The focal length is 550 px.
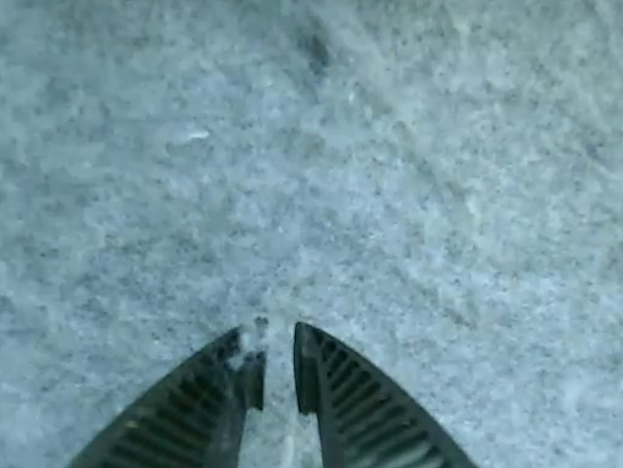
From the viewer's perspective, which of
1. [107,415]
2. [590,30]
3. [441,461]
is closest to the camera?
[441,461]

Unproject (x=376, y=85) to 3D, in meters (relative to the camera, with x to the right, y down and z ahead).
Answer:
(0.016, -0.038, 0.140)

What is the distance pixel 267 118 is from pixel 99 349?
0.067 m

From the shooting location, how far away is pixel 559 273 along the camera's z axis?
0.458ft

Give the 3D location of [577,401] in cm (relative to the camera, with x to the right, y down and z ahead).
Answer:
(6.6, 4.2, 13.7)

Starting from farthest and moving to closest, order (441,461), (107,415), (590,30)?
(590,30) > (107,415) > (441,461)

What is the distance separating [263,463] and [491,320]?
0.065 metres

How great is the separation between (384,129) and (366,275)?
0.121 ft

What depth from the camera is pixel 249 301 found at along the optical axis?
13.0 centimetres

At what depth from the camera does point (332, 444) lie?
8.8 cm

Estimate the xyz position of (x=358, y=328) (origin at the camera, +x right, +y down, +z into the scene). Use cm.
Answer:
(1.1, 2.3, 13.3)

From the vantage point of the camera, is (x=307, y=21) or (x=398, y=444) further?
(x=307, y=21)

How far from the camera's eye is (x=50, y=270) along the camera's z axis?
0.414 feet

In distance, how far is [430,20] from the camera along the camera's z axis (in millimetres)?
143

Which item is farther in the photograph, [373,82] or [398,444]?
[373,82]

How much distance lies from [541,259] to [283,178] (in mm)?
69

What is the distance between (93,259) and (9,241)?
0.019 metres

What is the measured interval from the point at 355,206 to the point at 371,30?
46 mm

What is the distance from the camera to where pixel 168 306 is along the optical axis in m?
0.128

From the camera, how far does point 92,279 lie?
127 mm

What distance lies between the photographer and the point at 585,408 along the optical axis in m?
0.137

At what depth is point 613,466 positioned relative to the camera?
136mm
